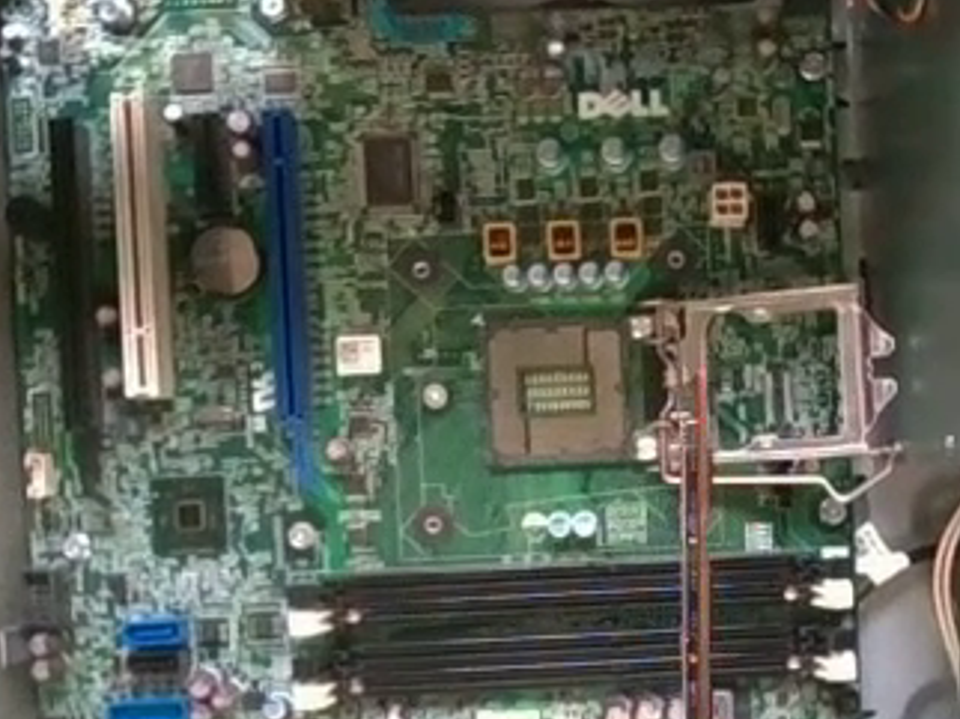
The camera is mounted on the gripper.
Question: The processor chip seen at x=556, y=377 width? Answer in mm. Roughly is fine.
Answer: 39 mm

